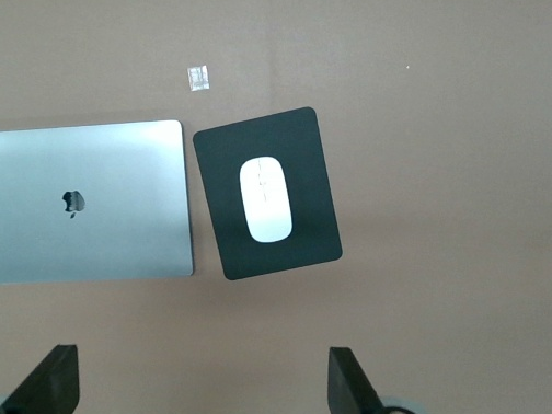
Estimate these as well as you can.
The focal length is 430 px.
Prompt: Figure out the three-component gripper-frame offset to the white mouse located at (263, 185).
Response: right 5.2 cm / up 4.1 cm / forward 40.3 cm

